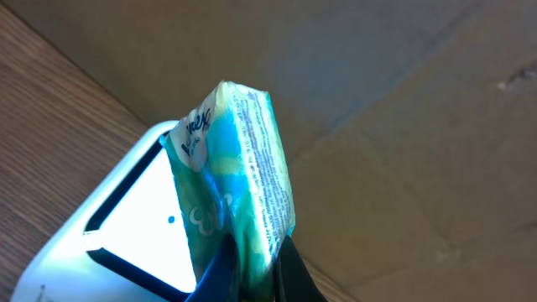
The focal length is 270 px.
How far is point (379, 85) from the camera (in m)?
0.174
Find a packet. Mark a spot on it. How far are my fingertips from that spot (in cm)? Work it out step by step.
Where the fingertips would meet: at (265, 249), depth ≈ 9.5 cm
Packet: at (222, 143), depth ≈ 8.4 cm
Forward = object depth − fingertip depth = 8.4 − 9.5 = -1.1 cm
Right of the fingertips ≈ -1.3 cm
Down from the fingertips ≈ -3.7 cm
Distance = √(forward² + right² + down²) = √((-1.1)² + (-1.3)² + (-3.7)²) = 4.1 cm
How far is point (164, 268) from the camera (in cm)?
13.9
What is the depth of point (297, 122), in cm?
21.0
